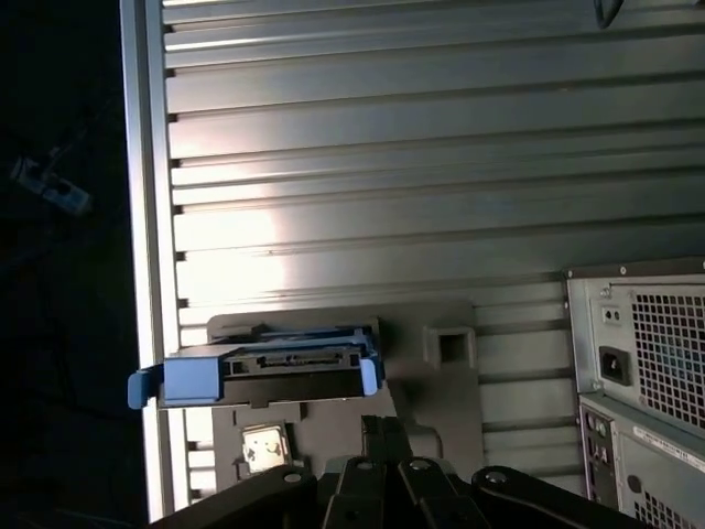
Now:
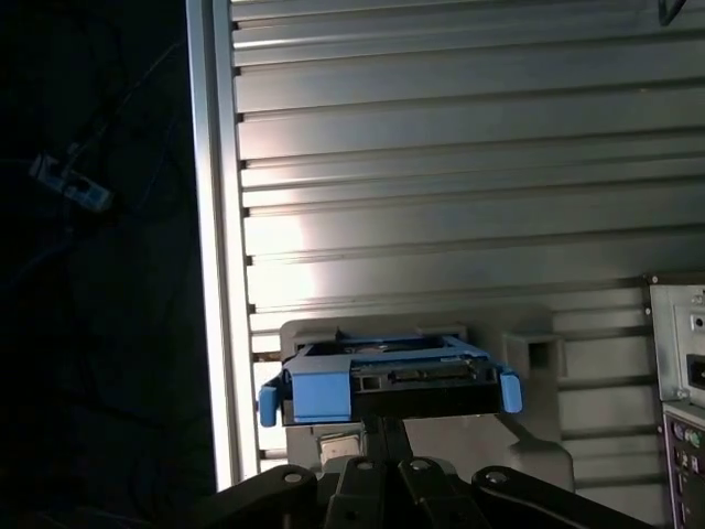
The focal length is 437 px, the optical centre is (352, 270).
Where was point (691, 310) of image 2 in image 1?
[601, 303]
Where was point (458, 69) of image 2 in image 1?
[384, 70]
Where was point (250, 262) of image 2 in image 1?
[182, 258]
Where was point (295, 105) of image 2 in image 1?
[226, 105]
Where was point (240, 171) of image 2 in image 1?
[171, 170]
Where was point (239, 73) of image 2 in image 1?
[173, 74]
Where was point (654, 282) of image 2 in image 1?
[570, 276]
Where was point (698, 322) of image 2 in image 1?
[608, 314]
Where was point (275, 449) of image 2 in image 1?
[204, 440]
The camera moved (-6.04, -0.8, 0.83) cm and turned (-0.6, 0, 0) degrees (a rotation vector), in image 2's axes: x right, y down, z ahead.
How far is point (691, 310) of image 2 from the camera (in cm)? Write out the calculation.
Match in image 1: (601, 303)
Lens distortion: small
With the camera's turn undone = (601, 303) rotated by (0.6, 0, 0) degrees = (601, 298)
Disparity in x = 601 - 691 = -90 px
Pixels from centre = 601 - 352 = 249 px
Depth = (focal length * move right - pixels from centre * move ahead) / disparity = (437 * (-6.04) - 249 * 0.83) / (-90) = (-2639.48 - 206.67) / (-90) = -2846.15 / (-90) = 31.6 cm
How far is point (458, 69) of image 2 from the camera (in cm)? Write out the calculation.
Match in image 1: (384, 70)
Lens distortion: small
With the camera's turn undone = (384, 70) rotated by (0.6, 0, 0) degrees = (384, 64)
Disparity in x = 384 - 458 = -74 px
Pixels from centre = 384 - 352 = 32 px
Depth = (focal length * move right - pixels from centre * move ahead) / disparity = (437 * (-6.04) - 32 * 0.83) / (-74) = (-2639.48 - 26.56) / (-74) = -2666.04 / (-74) = 36.0 cm
